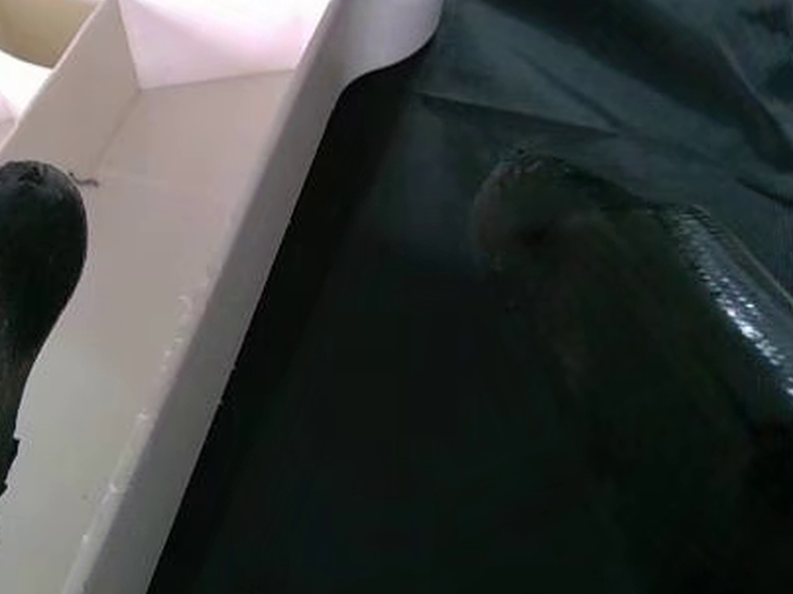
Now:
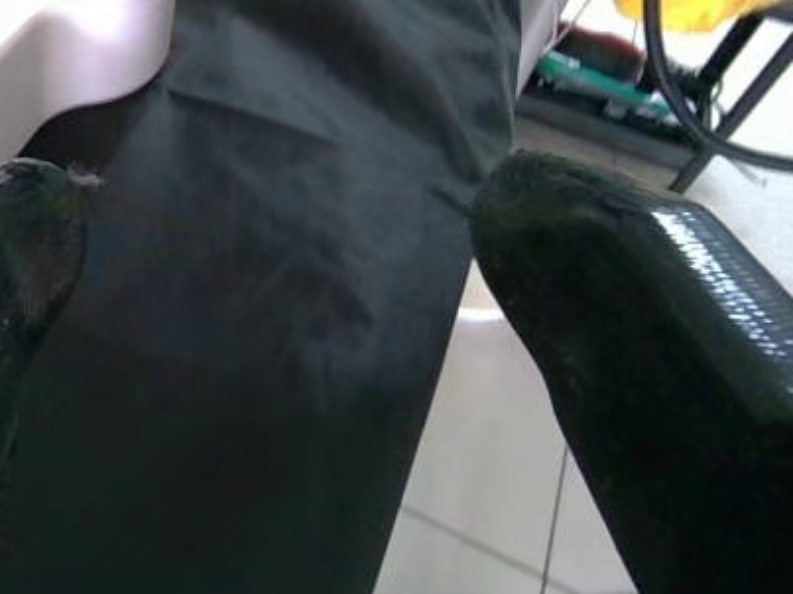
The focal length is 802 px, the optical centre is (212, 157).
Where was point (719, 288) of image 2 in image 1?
on the gripper
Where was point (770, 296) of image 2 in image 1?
on the gripper
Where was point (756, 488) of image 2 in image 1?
on the gripper
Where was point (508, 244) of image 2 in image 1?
on the gripper
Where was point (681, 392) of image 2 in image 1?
on the gripper
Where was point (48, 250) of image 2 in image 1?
on the gripper
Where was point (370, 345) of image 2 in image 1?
hidden
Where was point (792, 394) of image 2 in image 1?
on the gripper
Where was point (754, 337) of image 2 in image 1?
on the gripper
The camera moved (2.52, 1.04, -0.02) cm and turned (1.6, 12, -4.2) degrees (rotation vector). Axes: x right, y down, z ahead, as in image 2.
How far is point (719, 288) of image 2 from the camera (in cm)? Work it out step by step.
Same point in image 1: it moves with the camera, so can't triangulate
Estimated depth ≈ 6.4 cm
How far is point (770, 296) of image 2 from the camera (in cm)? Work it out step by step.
Same point in image 1: it moves with the camera, so can't triangulate
Estimated depth ≈ 6.3 cm
